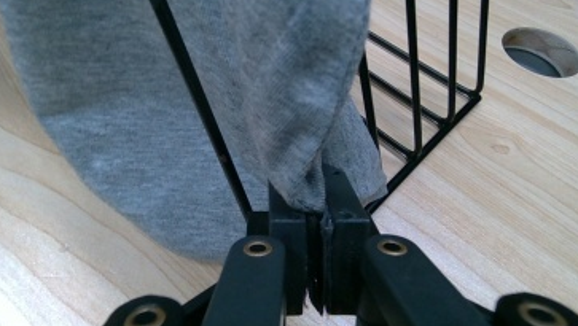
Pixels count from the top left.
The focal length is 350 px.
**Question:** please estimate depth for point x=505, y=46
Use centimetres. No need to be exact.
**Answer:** 26

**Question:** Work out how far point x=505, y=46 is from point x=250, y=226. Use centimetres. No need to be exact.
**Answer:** 26

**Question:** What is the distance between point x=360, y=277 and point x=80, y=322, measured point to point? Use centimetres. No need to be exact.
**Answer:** 11

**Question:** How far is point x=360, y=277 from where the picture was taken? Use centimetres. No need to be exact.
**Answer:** 8

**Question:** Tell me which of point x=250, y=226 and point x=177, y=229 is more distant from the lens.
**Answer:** point x=177, y=229

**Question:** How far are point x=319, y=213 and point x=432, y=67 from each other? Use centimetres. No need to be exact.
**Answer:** 18

